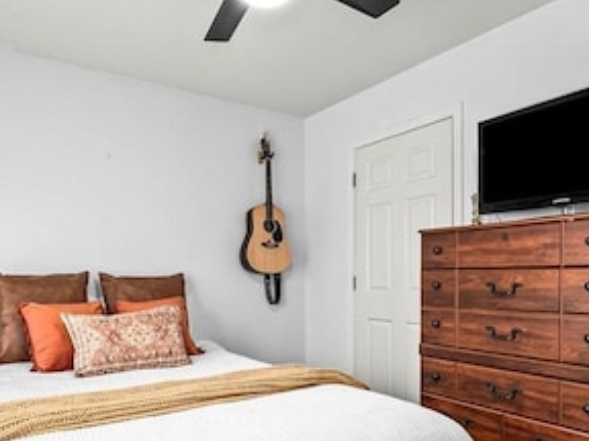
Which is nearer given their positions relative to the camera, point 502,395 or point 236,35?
point 502,395

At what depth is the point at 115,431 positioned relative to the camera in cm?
134

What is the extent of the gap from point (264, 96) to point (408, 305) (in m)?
1.80

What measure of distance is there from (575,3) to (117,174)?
2.65m

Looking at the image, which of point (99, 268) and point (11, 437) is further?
point (99, 268)

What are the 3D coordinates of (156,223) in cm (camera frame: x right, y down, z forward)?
(-97, 3, 341)

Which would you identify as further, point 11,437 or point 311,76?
point 311,76

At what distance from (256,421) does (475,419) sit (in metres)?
1.32

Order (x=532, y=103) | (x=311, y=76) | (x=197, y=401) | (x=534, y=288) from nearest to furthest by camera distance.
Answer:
(x=197, y=401) < (x=534, y=288) < (x=532, y=103) < (x=311, y=76)

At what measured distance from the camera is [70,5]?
2.49 meters

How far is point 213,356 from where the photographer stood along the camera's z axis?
2.78 metres

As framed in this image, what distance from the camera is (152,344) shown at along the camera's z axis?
2.44m

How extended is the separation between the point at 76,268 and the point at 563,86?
2.83m

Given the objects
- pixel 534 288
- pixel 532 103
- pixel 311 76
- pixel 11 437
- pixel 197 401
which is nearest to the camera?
pixel 11 437

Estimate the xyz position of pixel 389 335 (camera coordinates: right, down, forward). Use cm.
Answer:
(62, 80, 344)

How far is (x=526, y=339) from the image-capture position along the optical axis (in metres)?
2.20

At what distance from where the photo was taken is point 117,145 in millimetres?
3301

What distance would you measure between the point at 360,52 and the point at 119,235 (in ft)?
6.15

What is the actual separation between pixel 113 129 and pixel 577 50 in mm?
2599

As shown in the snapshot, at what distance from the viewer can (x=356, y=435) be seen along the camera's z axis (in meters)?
1.46

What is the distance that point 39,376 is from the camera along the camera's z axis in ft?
7.17

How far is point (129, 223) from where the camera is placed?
3284 mm

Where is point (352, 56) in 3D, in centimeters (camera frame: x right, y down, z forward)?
(32, -96, 320)
